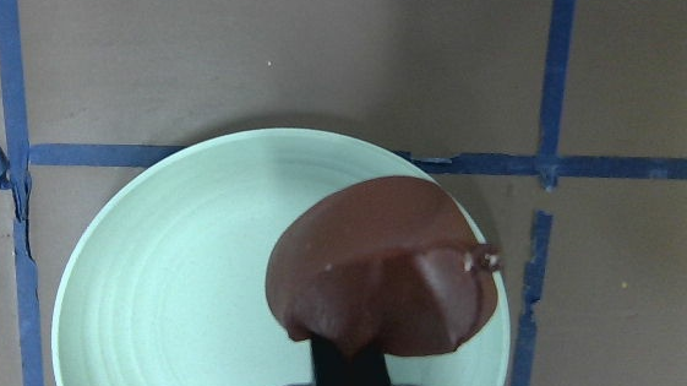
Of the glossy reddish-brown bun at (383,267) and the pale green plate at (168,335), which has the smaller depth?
The nearer one is the glossy reddish-brown bun.
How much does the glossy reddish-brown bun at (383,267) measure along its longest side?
I make the glossy reddish-brown bun at (383,267) about 62 mm.
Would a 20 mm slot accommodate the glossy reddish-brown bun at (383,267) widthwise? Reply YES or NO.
NO
